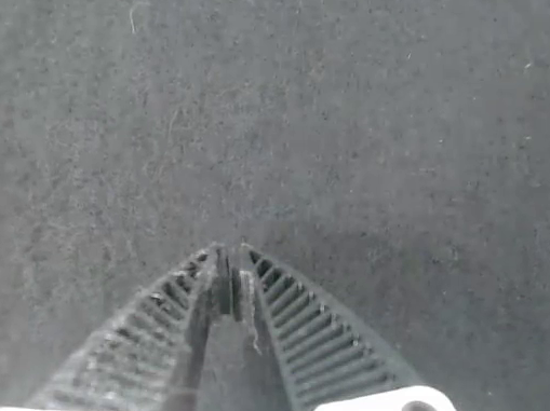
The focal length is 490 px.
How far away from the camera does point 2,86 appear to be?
0.490 ft

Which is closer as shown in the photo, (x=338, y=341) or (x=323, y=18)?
(x=338, y=341)

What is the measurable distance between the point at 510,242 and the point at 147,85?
12.1 cm

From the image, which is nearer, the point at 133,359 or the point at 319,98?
the point at 133,359

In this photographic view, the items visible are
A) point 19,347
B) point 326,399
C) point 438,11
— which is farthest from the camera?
point 438,11

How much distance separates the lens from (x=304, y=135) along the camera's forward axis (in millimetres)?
152

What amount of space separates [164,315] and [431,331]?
0.082 meters

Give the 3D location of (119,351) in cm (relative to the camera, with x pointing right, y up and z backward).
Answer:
(-2.8, -2.7, -9.0)

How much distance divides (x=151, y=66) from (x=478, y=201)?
0.109 m

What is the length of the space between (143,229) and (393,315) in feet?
0.256

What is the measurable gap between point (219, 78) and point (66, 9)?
54 millimetres

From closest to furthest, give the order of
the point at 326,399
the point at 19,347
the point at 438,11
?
the point at 326,399
the point at 19,347
the point at 438,11

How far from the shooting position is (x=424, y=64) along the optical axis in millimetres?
157

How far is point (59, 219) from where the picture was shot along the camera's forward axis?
0.145 metres

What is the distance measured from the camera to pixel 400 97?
155 millimetres

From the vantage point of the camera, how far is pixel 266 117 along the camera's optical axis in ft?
0.498

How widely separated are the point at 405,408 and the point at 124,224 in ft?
0.318

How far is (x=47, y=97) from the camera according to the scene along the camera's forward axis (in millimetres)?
150

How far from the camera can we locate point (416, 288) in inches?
5.76

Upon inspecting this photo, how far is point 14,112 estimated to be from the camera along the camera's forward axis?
0.487 feet

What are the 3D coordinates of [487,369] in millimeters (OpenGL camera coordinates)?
(61, -47, -144)

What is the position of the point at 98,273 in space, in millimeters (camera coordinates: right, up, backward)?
(-51, -20, -143)
